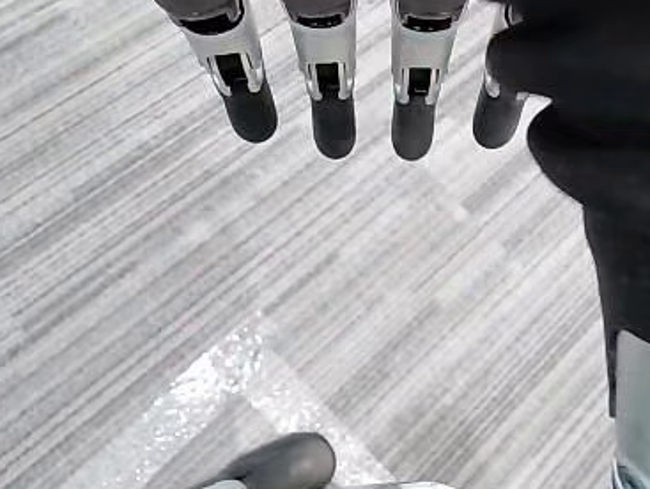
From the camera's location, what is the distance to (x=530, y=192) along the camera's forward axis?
0.64m

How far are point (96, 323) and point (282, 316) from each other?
7.12 inches

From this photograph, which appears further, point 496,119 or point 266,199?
point 266,199

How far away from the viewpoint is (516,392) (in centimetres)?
56.3

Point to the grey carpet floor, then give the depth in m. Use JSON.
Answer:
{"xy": [2, 195], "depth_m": 0.589}

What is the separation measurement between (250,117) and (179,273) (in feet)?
1.41

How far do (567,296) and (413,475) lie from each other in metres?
0.27

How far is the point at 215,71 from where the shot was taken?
152 mm

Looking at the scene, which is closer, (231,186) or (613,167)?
(613,167)

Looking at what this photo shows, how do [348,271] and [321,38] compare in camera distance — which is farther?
[348,271]

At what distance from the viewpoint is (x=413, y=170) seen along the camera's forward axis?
0.63m

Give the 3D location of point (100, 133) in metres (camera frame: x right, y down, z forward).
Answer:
(-0.235, -0.115, 0.614)

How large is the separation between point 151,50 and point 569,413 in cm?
62.2

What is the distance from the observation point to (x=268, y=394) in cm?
54.9

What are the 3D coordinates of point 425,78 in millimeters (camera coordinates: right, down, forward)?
(32, -51, 167)

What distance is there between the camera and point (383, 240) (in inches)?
23.77

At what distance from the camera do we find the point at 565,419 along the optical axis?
557 mm

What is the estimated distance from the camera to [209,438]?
53.4cm
